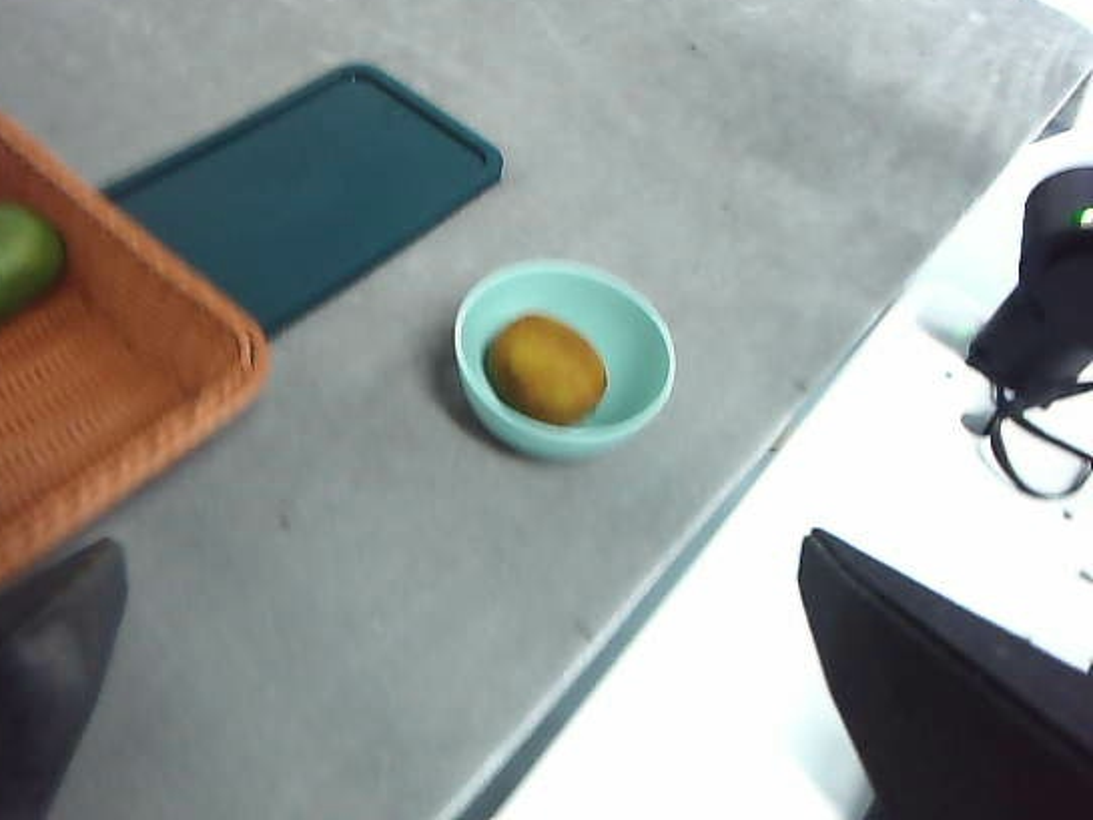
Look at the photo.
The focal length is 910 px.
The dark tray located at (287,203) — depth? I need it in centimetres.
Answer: 60.2 cm
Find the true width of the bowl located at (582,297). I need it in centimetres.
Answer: 11.9 cm
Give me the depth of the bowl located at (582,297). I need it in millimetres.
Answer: 535 mm
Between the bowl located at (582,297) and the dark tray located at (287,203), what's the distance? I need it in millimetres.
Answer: 209 mm
